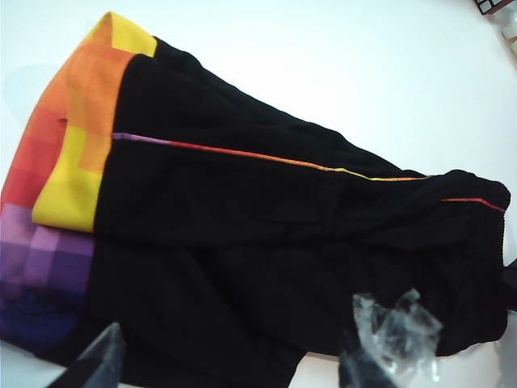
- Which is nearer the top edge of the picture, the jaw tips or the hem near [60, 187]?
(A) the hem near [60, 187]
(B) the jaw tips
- A
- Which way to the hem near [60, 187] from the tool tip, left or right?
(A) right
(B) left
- B
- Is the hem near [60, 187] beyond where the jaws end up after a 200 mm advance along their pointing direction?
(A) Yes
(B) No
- B
